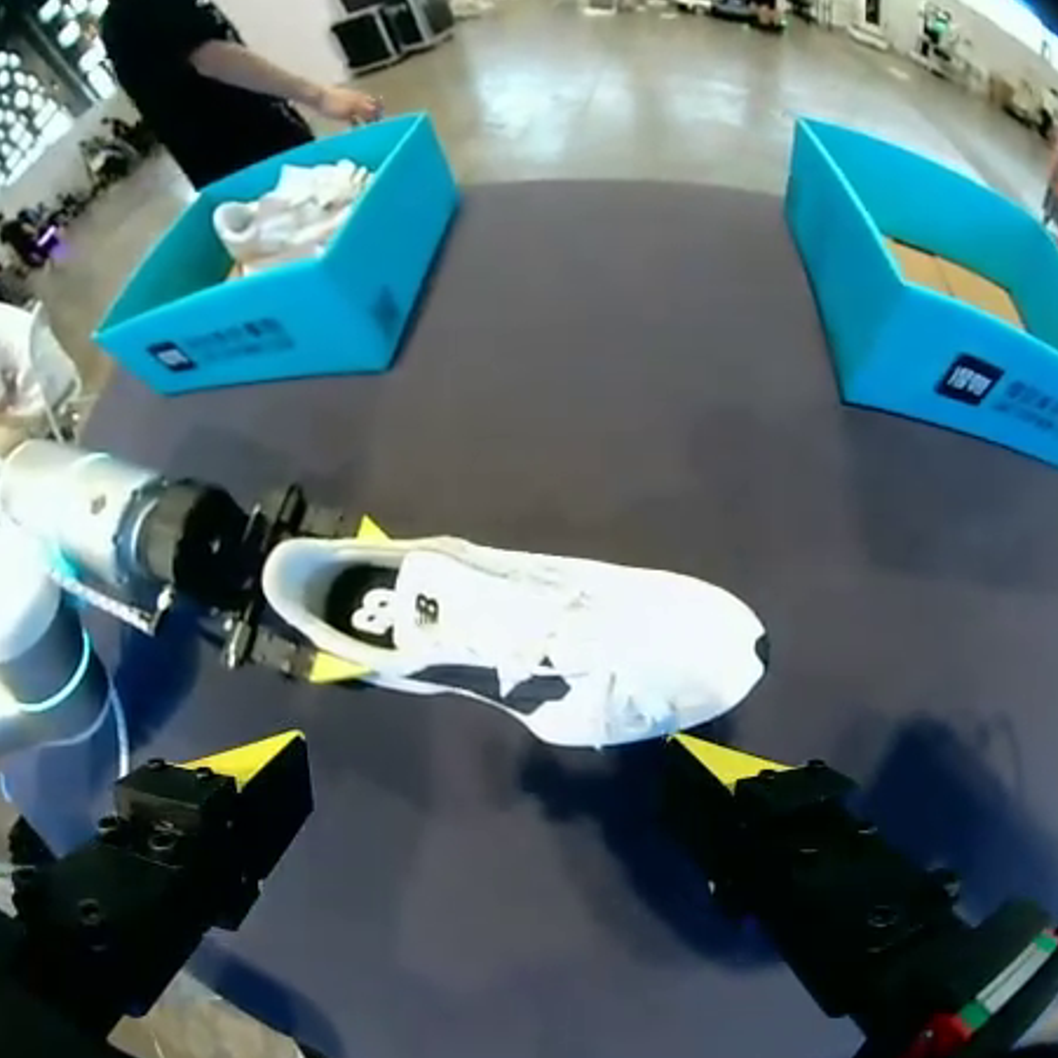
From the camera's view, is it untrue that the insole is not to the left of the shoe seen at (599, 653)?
Yes
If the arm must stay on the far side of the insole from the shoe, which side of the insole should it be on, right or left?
Left
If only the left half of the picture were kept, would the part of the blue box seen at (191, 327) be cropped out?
No
